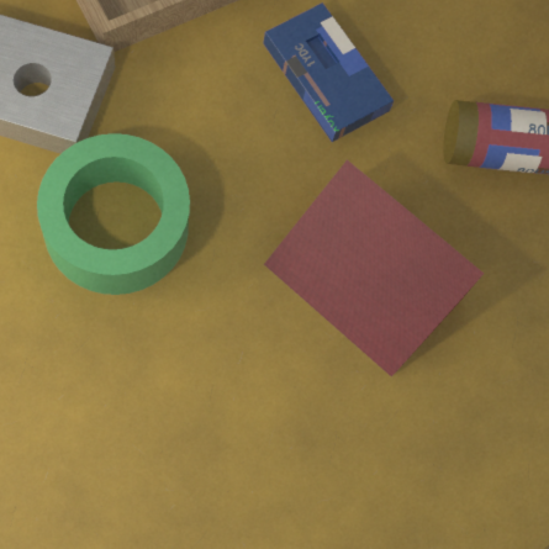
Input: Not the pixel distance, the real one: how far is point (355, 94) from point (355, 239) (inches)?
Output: 5 inches
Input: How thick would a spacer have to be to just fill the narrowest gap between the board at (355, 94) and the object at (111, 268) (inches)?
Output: 5 inches
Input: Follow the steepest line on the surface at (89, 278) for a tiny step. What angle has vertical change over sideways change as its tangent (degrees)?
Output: 90°
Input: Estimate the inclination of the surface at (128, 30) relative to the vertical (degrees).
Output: 1°
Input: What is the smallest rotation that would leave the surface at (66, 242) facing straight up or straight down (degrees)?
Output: 0°
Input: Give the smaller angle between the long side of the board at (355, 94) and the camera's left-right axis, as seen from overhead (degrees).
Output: 58°
